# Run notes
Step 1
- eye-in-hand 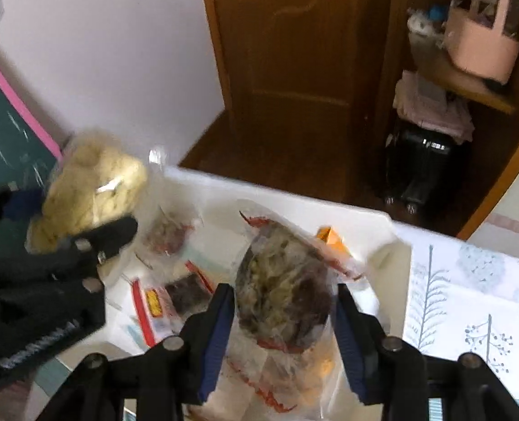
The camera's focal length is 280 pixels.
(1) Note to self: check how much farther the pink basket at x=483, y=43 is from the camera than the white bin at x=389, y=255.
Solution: ~14.6 cm
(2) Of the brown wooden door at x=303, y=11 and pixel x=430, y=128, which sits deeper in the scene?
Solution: the brown wooden door at x=303, y=11
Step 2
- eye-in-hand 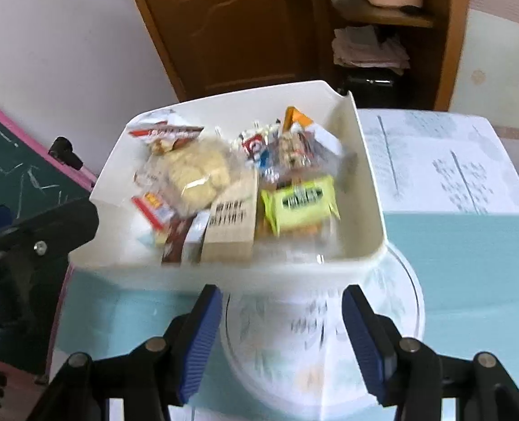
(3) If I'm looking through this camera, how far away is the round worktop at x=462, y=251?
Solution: ~23.3 cm
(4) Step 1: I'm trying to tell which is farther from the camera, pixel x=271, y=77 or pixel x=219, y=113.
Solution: pixel x=219, y=113
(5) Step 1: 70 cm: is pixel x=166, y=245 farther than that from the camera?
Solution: nope
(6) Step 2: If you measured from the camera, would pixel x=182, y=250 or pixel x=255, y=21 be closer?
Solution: pixel x=182, y=250
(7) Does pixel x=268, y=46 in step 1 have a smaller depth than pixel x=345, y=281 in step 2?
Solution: nope
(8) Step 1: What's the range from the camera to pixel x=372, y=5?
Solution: ~80.0 cm
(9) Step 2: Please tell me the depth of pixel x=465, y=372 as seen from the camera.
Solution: ~5.8 cm
